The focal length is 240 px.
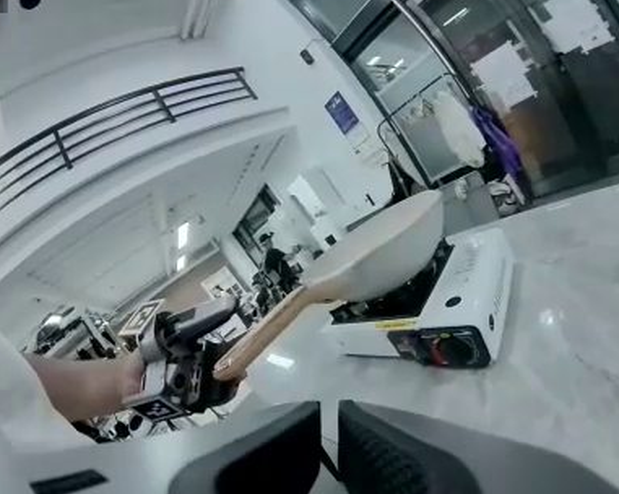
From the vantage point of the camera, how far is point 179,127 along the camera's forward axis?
2567 millimetres

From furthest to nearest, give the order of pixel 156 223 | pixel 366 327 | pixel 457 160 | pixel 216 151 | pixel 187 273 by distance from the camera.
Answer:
1. pixel 187 273
2. pixel 156 223
3. pixel 216 151
4. pixel 457 160
5. pixel 366 327

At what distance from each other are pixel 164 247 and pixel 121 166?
276.0 cm

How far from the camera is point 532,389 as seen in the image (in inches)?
6.88

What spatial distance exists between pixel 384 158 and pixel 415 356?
2.77 metres

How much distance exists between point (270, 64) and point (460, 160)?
2797 mm

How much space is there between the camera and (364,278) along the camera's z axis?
0.32 m

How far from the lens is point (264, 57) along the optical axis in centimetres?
310.9

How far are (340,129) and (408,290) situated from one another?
2981 mm

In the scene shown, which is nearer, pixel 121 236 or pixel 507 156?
pixel 507 156

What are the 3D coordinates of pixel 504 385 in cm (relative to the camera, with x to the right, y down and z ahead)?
(22.4, 15.4, 20.4)

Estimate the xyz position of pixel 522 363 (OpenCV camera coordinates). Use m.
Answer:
(0.254, 0.132, 0.211)

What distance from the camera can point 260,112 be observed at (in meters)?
3.15

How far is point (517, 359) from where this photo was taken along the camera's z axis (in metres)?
0.22

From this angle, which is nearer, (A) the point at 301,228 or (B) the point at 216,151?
(B) the point at 216,151

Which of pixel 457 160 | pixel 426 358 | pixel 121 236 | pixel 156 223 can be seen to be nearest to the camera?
pixel 426 358

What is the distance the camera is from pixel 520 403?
171mm

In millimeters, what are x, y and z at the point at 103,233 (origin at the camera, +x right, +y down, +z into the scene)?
(-2774, -263, 2832)

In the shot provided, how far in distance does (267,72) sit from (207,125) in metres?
1.33

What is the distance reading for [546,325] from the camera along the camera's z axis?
0.23m

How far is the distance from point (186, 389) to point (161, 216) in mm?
3932

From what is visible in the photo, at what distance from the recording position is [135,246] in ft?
12.60

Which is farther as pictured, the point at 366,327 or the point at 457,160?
the point at 457,160
